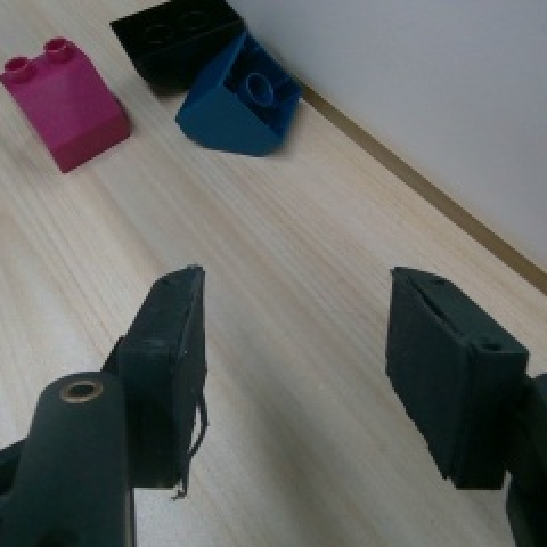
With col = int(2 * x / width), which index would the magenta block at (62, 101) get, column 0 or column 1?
Column 0
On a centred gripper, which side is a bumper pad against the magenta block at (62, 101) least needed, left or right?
Right
